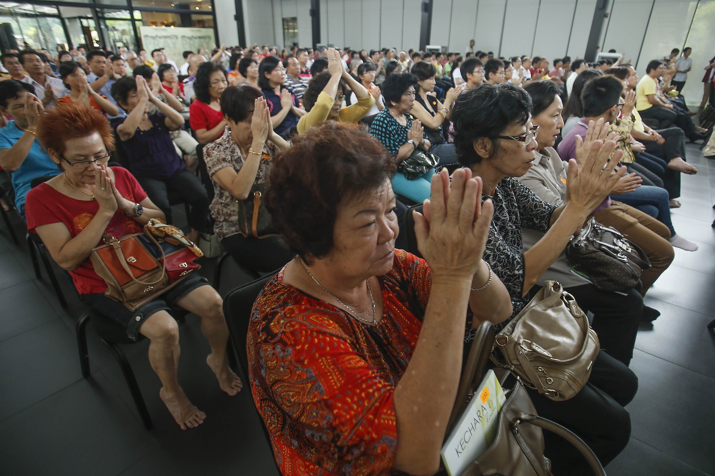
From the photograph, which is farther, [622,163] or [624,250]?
[622,163]

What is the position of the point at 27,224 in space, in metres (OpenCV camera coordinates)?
(-1.42, -0.06, 1.62)

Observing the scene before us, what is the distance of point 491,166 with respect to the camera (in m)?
1.55

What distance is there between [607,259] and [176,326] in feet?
6.36

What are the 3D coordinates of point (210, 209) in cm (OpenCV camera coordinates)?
(-88, -17, 225)

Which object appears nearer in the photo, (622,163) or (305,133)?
(305,133)

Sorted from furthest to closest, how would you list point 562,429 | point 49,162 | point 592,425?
point 49,162 → point 592,425 → point 562,429

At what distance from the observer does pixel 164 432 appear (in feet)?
5.73

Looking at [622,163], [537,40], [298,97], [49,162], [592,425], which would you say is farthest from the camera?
[537,40]

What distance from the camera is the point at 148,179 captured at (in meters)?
3.05

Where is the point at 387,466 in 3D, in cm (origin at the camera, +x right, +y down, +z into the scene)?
(6, 43, 71)

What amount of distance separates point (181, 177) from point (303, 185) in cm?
271

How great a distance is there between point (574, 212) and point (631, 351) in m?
0.88

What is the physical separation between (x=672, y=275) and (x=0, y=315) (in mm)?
4828

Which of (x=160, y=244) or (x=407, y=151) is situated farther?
(x=407, y=151)

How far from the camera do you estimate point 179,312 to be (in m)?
2.17

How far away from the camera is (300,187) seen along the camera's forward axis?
34.6 inches

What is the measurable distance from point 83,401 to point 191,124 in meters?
2.41

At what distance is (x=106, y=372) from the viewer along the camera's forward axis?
6.76ft

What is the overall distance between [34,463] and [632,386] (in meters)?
2.42

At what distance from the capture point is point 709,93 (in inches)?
311

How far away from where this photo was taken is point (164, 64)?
5.15 meters

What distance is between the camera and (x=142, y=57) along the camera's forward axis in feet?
29.3
